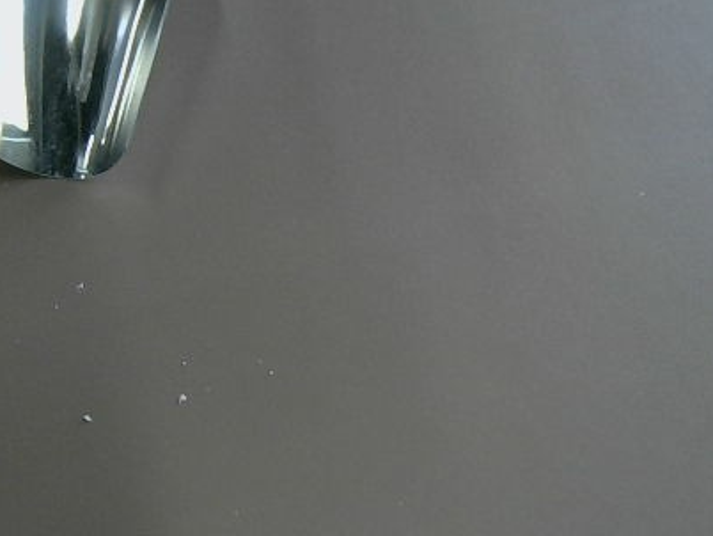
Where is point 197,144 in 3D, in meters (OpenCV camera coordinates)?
(-0.069, -0.054, 0.363)

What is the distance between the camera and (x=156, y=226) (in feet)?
1.18

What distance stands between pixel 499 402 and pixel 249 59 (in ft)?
0.61

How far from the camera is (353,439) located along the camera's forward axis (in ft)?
1.17

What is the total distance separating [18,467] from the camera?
13.87 inches

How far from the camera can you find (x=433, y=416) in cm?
35.7

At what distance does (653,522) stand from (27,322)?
11.13 inches

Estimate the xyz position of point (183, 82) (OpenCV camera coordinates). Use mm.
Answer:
(-75, -81, 365)

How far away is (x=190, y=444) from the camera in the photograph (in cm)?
35.4

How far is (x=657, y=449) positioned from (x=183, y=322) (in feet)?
0.70

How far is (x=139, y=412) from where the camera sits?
0.35 metres

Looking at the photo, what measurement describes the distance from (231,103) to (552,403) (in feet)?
0.63

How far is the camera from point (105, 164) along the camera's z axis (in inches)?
13.79

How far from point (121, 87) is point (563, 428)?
23.8 centimetres

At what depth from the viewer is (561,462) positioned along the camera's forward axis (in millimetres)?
356

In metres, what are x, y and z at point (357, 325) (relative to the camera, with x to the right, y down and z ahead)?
(0.001, 0.025, 0.359)

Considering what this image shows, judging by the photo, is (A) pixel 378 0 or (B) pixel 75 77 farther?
(A) pixel 378 0

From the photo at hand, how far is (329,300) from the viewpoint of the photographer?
14.14 inches

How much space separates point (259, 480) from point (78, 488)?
74 mm
